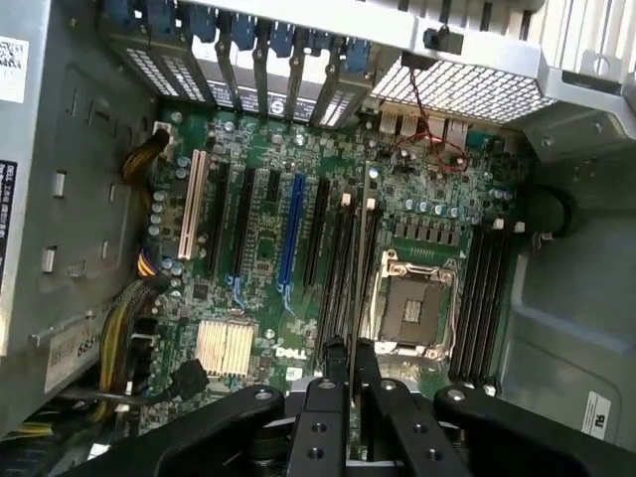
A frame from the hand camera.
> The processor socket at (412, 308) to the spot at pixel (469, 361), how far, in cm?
7.3 centimetres
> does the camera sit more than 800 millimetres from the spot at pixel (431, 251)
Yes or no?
no
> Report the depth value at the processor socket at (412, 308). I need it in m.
0.345 metres
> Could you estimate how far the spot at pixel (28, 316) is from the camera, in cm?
18.3 centimetres
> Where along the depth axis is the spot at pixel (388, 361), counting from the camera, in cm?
33.9 centimetres
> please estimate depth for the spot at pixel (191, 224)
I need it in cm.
30.5 centimetres
